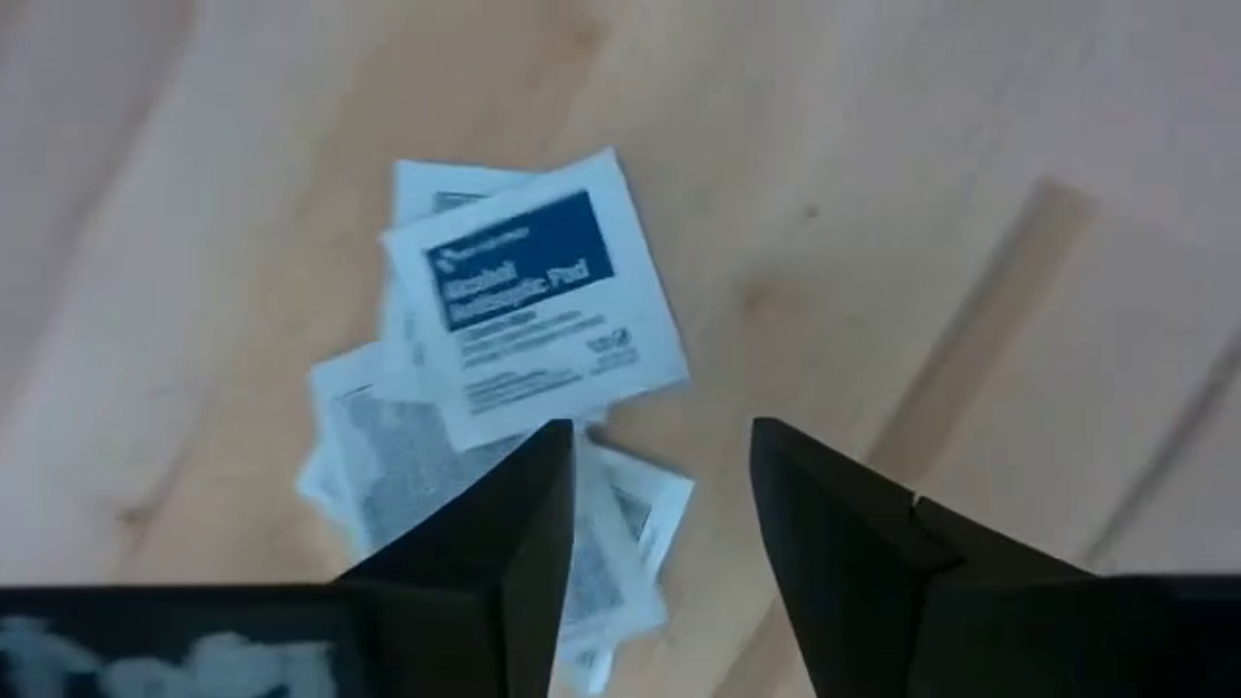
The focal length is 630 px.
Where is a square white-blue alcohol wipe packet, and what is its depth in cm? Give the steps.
Position in the image: (524, 268)
Edge pixels: (422, 341), (652, 263)
Size in pixels = sqrt((652 - 422)^2 + (341 - 263)^2) = 243 px
Actual size: about 5.1 cm
Distance = focal length * actual size / size in pixels = 630 * 5.1 / 243 = 13.2 cm
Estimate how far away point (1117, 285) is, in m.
0.115
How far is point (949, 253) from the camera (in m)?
0.119
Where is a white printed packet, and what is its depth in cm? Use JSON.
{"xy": [437, 187], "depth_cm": 13.3}
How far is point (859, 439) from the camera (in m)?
0.123
